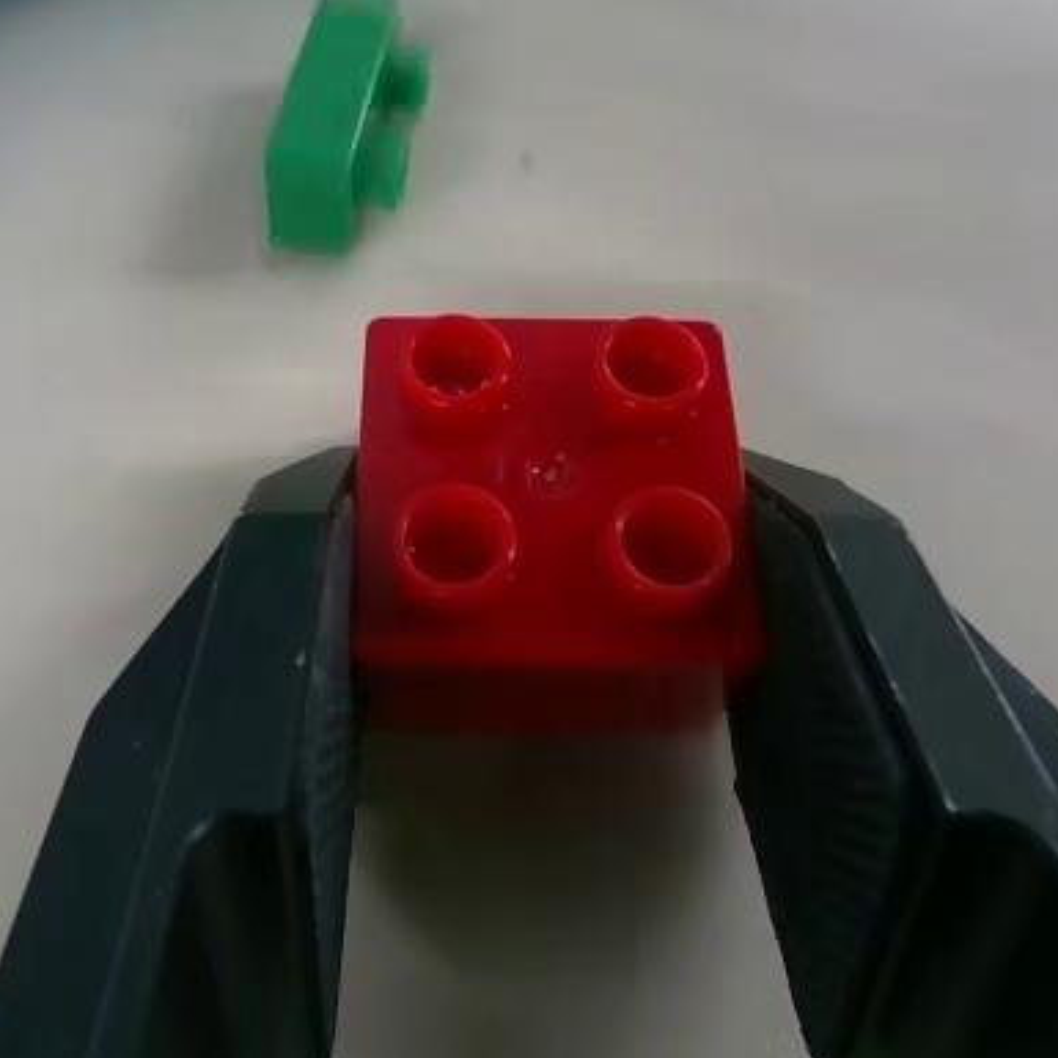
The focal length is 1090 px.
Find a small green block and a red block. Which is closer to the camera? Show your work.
Small green block: pixel (358, 83), depth ≈ 13.3 cm
Red block: pixel (553, 550), depth ≈ 8.6 cm
Compare the depths: 8.6 < 13.3
Closer: red block
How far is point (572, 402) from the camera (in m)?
0.09
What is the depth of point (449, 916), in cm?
8.3
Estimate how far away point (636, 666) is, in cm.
8.3
